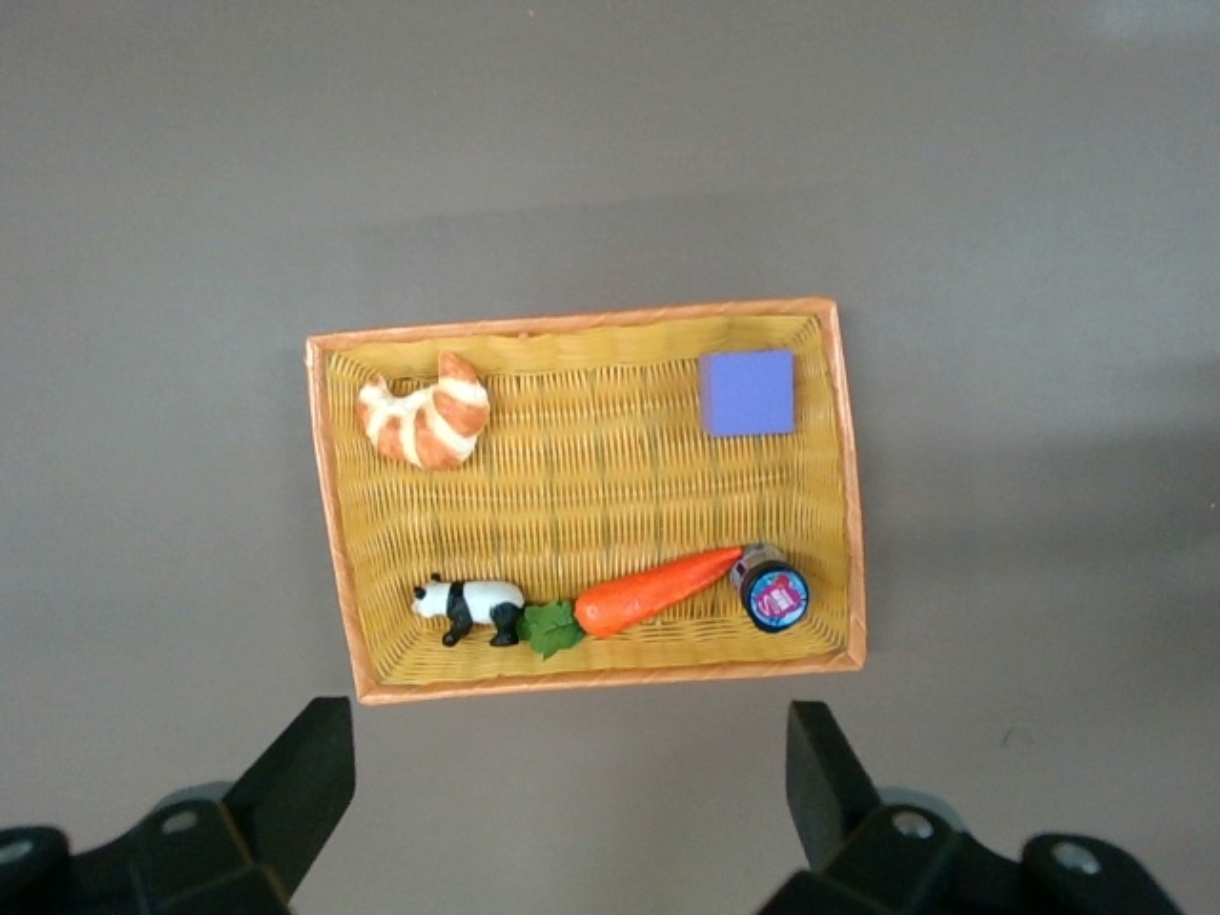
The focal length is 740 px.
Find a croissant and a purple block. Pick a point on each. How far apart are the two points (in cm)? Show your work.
Croissant: at (429, 427), depth: about 56.0 cm
Purple block: at (748, 399), depth: about 54.3 cm
Difference in the image plane: about 23.9 cm
Depth difference = 56.0 - 54.3 = 1.7 cm
Distance = sqrt(difference in the image plane^2 + depth difference^2) = sqrt(23.9^2 + 1.7^2) = 24.0 cm
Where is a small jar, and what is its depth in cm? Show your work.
Position in the image: (772, 589)
Edge pixels: (746, 608), (792, 566)
Span in pixels = sqrt((792 - 746)^2 + (608 - 566)^2) = 62 px
Real span: about 4.6 cm
Depth = focal length * real span / span in pixels = 740 * 4.6 / 62 = 54.9 cm
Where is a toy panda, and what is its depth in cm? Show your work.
Position in the image: (467, 601)
Edge pixels: (412, 606), (518, 618)
Span in pixels = sqrt((518 - 412)^2 + (618 - 606)^2) = 107 px
Real span: about 8.7 cm
Depth = focal length * real span / span in pixels = 740 * 8.7 / 107 = 60.2 cm
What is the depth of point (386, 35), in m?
0.583
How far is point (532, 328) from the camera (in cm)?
54.9
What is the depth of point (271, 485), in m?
0.617
